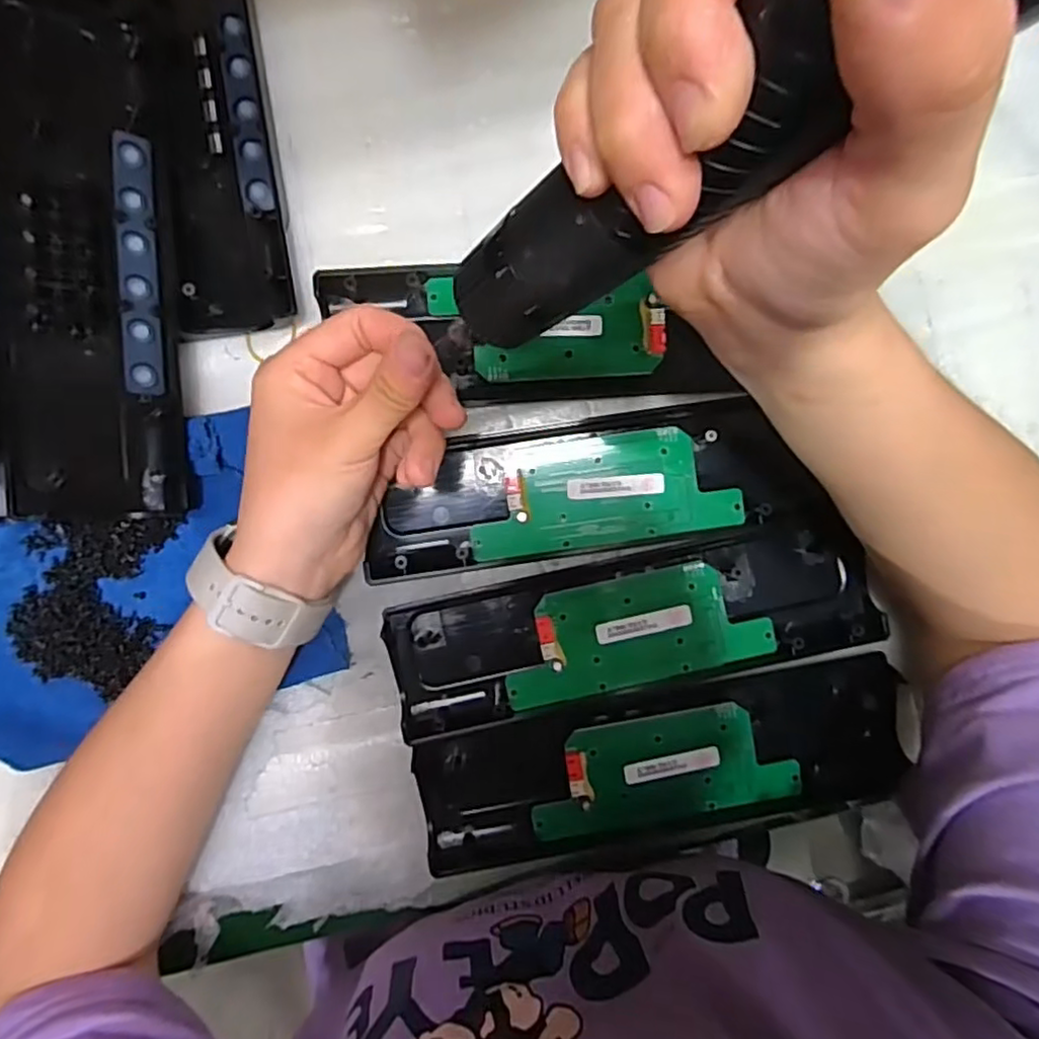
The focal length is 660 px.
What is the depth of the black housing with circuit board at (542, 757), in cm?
34.2
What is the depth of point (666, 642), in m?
0.325
